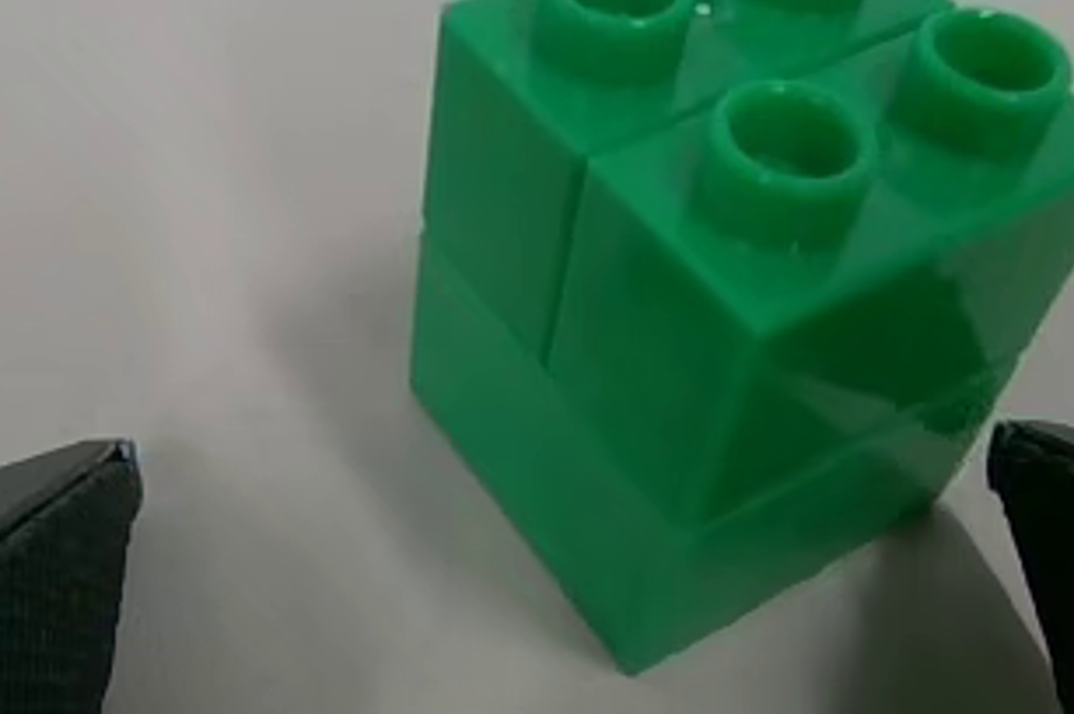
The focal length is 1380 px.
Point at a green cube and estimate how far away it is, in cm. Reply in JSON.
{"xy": [767, 264], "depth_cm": 7.5}
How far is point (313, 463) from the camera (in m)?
0.11
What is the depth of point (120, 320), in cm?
11.9
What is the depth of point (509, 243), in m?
0.09
